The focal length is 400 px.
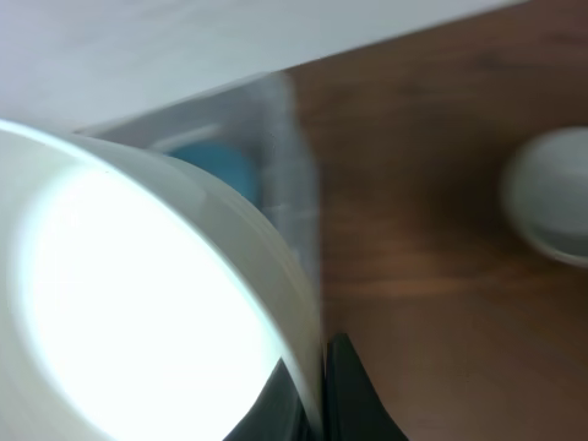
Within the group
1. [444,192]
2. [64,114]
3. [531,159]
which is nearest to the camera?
[531,159]

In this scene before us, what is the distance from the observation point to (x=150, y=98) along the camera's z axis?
2.133 feet

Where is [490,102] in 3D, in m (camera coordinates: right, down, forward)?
(0.216, -0.129, 0.421)

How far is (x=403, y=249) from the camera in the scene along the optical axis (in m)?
0.392

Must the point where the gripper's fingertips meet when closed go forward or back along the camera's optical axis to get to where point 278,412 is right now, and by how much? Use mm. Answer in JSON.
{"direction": "back", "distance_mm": 36}

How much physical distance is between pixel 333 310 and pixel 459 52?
341 mm

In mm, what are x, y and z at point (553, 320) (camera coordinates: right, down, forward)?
(214, 83, 315)

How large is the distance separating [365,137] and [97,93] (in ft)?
1.456

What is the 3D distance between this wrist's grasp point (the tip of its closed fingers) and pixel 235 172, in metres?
0.322

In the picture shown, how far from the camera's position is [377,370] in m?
0.355

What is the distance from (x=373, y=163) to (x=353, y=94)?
4.39 inches

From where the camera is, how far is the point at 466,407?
31.5cm

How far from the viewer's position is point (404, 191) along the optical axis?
0.418 metres

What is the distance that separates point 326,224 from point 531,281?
0.206 meters

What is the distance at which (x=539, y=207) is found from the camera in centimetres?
35.2

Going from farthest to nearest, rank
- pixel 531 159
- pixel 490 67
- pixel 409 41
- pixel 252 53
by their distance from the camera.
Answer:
pixel 252 53 > pixel 409 41 > pixel 490 67 > pixel 531 159

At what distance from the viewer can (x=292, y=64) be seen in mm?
572

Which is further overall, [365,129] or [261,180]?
[365,129]

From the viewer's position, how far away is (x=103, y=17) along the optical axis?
51.4cm

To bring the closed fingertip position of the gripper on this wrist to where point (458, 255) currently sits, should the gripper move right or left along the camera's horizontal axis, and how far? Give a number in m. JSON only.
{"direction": "right", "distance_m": 0.151}

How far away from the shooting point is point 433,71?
46.9cm

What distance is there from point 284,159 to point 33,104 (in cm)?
55.7

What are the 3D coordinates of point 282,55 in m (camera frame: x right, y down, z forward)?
(-0.015, -0.233, 0.561)

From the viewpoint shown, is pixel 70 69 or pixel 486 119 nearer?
pixel 486 119

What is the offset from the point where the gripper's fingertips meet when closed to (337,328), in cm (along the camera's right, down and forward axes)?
(3.8, 7.1, 29.0)

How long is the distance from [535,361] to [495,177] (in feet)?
0.575

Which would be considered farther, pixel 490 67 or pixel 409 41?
pixel 409 41
